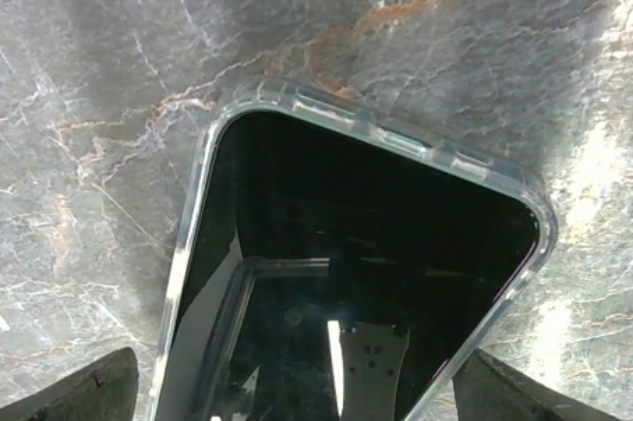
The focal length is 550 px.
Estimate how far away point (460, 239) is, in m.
0.119
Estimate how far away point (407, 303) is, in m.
0.132
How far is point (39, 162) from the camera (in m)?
0.129
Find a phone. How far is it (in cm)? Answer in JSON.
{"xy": [353, 251], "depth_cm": 12.6}
